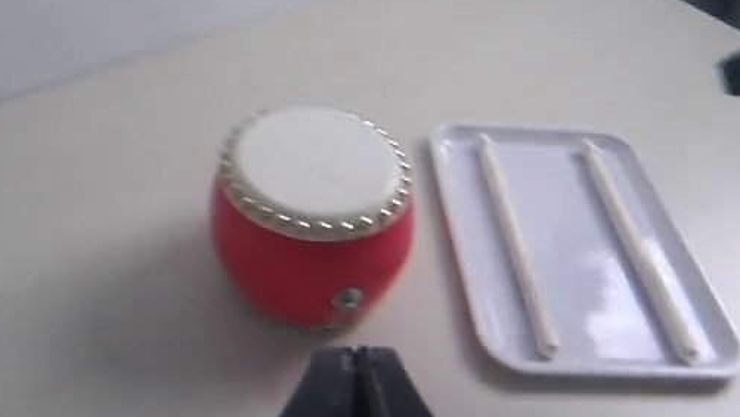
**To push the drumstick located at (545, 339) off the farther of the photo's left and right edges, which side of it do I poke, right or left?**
right

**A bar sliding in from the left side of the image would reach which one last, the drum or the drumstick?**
the drumstick

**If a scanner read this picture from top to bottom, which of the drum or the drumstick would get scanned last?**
the drumstick

